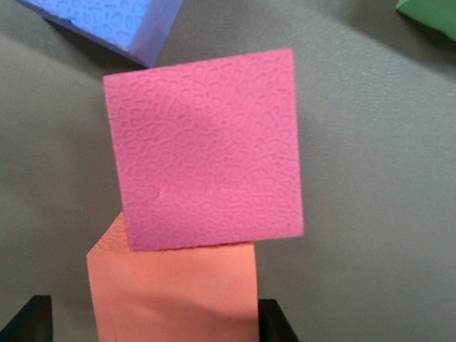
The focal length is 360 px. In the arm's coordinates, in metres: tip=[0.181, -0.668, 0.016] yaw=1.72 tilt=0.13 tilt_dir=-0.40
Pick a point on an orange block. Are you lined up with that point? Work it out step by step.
Orange block: pixel (173, 322)
Where the gripper would land: (155, 318)
Offset right in the image ≈ 0.012 m
Offset up in the image ≈ 0.018 m
Image right, in the arm's axes = (cos(yaw), sin(yaw)) = (cos(1.72), sin(1.72)) = (-0.149, 0.989)
Image up, in the arm's axes = (-sin(yaw), cos(yaw)) = (-0.989, -0.149)
Move = offset right × image right + offset up × image up = 0.012 × (-0.149, 0.989) + 0.018 × (-0.989, -0.149) = (-0.020, 0.009) m
Goal = tip + move = (0.181, -0.668) + (-0.020, 0.009) = (0.161, -0.659) m
Length of the move = √((-0.020)² + 0.009²) = 0.022 m
Lined up (within 0.02 m)? 0.022 ≥ 0.02, so no
